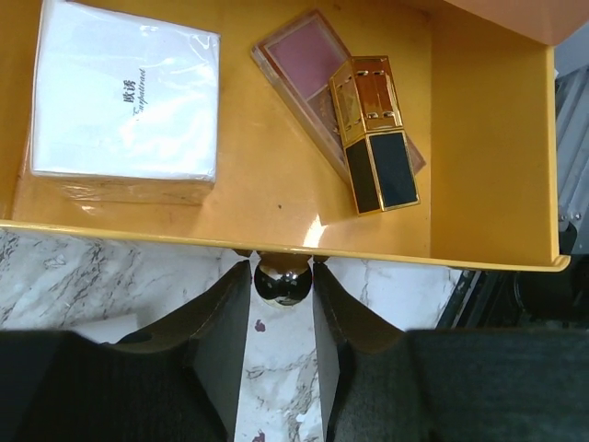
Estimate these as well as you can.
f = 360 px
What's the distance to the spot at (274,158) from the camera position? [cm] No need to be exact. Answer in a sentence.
That's 18 cm.

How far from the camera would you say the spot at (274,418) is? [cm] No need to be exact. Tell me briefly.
Depth: 26 cm.

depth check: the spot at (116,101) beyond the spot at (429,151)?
Nope

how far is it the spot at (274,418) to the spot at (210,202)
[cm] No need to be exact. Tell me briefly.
Around 18 cm.

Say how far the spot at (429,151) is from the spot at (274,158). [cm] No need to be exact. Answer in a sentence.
The distance is about 10 cm.

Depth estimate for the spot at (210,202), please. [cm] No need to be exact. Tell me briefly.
17 cm, roughly.

